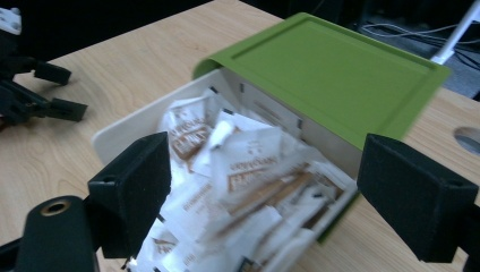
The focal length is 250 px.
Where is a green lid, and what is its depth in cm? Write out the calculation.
Position in the image: (360, 85)
Edges: (239, 42), (417, 114)
Span in the image = sqrt((417 - 239)**2 + (114 - 42)**2) = 192 px
True span ~ 13.6 cm
Depth = focal length * true span / span in the image = 250 * 13.6 / 192 = 17.7 cm
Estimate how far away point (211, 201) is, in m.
0.168
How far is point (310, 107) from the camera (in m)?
0.154
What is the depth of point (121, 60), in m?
0.409
